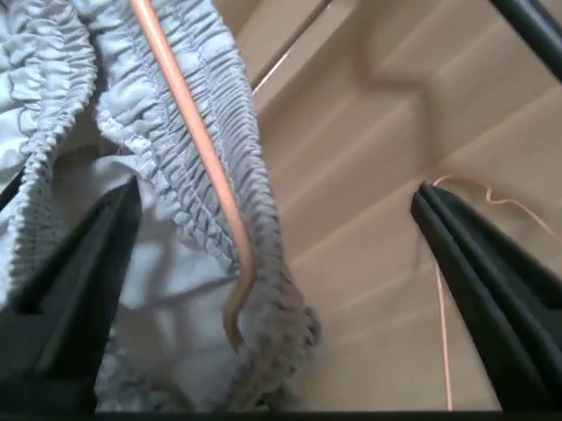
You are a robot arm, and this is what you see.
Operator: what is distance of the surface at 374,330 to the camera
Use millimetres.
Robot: Approximately 711 mm.
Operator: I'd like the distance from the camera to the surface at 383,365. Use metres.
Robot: The camera is 0.732 m from the surface at 383,365.
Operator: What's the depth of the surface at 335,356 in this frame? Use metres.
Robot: Its depth is about 0.785 m.
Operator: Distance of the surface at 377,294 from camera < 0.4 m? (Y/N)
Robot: N
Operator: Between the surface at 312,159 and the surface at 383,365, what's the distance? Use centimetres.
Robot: Around 41.3 cm, point to point.
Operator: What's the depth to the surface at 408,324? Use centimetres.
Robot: Its depth is about 67.1 cm.
